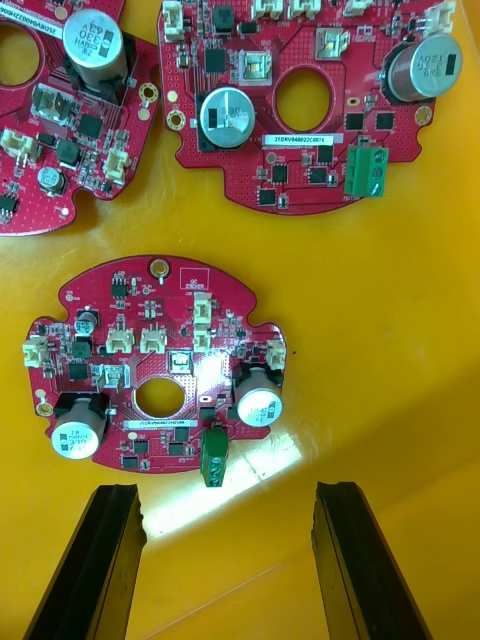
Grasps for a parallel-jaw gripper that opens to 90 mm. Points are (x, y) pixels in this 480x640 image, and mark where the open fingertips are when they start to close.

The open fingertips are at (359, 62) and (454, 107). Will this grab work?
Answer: Yes

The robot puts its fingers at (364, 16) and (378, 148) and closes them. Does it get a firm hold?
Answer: No

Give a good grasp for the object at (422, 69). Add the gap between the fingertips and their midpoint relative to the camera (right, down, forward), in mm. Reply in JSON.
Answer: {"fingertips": [[407, 2], [418, 136]], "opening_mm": 39, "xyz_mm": [59, -77, 125]}

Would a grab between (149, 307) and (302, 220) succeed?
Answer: No

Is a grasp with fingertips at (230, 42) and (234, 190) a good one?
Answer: Yes

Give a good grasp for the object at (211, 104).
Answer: [[193, 58], [252, 174]]

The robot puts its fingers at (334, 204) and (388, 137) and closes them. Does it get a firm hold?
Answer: Yes

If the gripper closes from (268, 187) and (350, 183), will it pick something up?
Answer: No

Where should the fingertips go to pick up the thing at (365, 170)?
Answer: [[319, 171], [400, 170]]

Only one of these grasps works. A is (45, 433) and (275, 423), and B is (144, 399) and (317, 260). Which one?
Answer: A

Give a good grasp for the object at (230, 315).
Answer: [[103, 453], [156, 228]]

